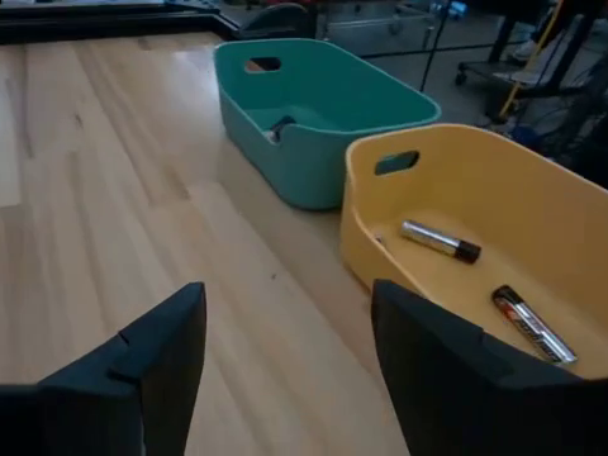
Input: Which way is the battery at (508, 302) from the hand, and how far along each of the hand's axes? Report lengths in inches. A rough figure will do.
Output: right 5 inches, down 2 inches, forward 3 inches
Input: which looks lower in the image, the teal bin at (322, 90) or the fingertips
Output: the fingertips
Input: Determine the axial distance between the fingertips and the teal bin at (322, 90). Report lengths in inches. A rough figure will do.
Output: 10 inches
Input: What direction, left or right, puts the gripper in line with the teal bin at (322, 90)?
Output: right
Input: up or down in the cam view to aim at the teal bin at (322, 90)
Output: up
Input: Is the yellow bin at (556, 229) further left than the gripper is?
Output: no
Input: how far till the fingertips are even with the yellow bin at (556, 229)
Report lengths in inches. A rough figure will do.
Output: 4 inches
